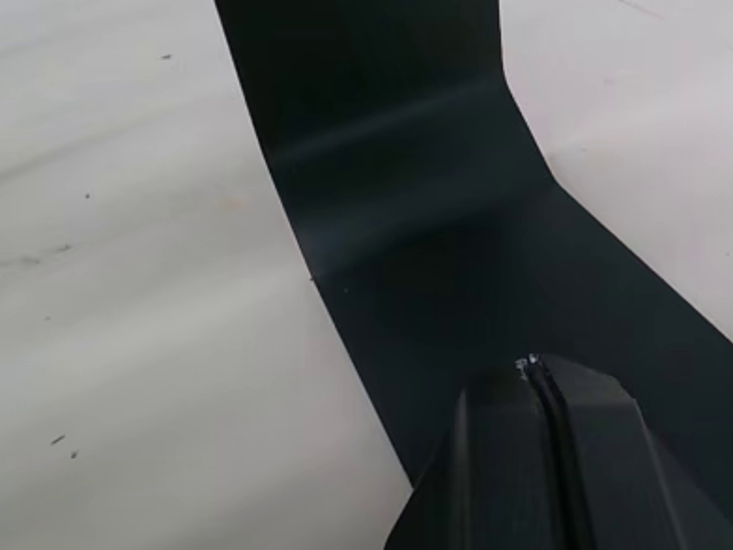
- Pixel (x=421, y=504) further away than pixel (x=481, y=144)? Reply YES or NO.
- NO
- What's the camera's distance to pixel (x=524, y=137)?
- 14.4 centimeters
- What distance separates pixel (x=204, y=539) from the camera?
- 9.9 centimeters
- Which lies at the greater depth: pixel (x=230, y=221) or pixel (x=249, y=371)?
- Pixel (x=230, y=221)
- Please determine how far apart pixel (x=230, y=221) and pixel (x=481, y=144) are.
- 5.1 centimeters
- Range to pixel (x=662, y=298)?
- 11.5 centimeters
